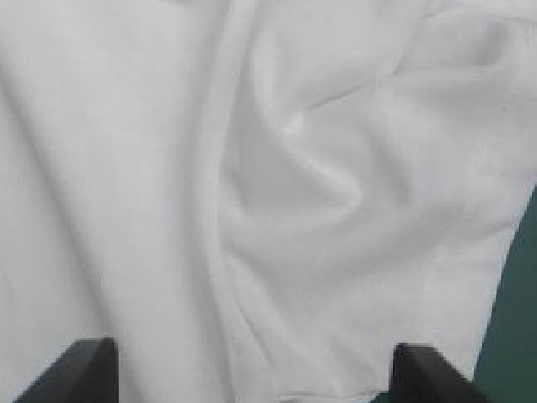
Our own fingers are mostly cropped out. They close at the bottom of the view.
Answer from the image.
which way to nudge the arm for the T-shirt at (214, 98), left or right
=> left
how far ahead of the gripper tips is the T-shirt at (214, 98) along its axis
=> Estimated 153 millimeters.
